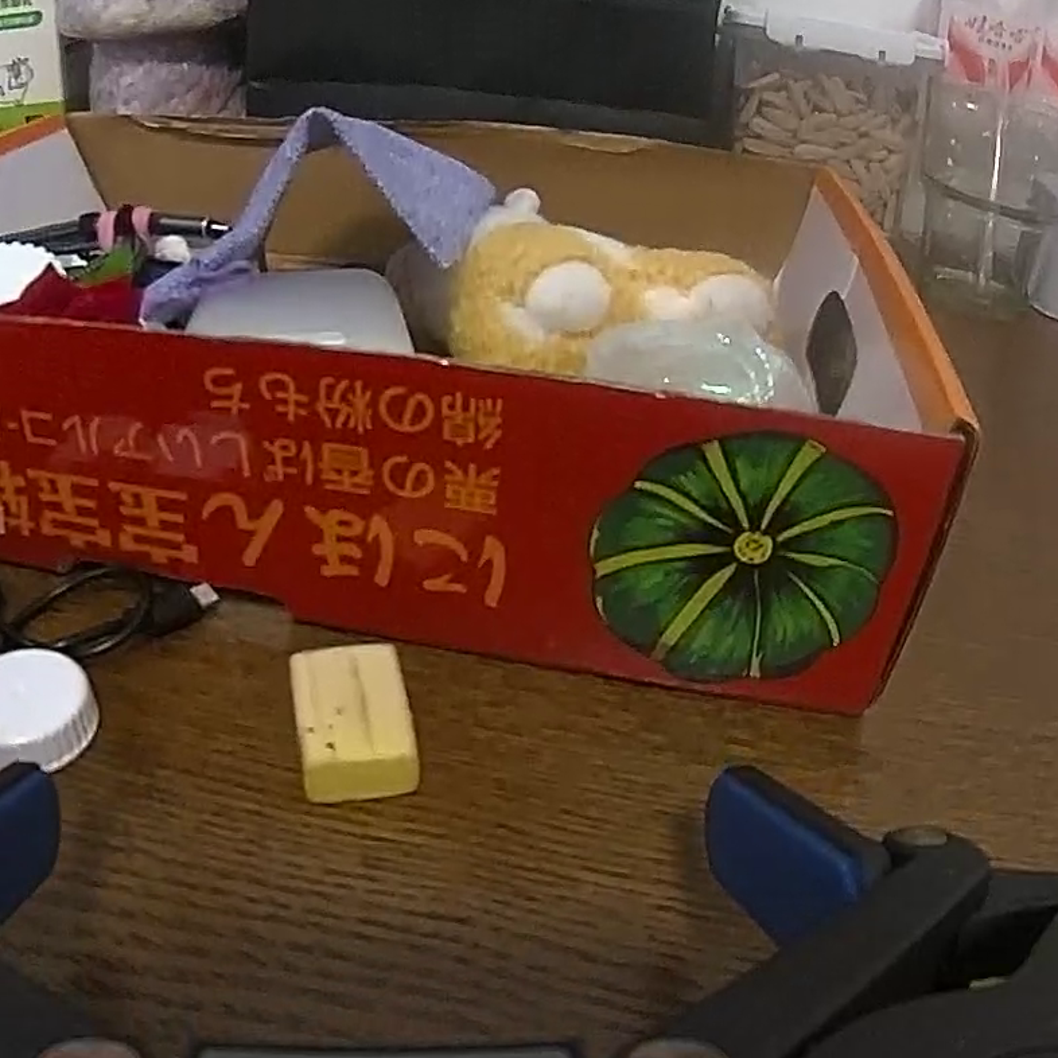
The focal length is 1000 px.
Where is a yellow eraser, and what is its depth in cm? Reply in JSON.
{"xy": [351, 720], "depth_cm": 18.5}
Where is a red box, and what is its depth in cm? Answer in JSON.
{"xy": [330, 506], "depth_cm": 20.3}
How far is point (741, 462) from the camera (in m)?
0.17
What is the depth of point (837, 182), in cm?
31.4
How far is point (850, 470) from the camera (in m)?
0.17
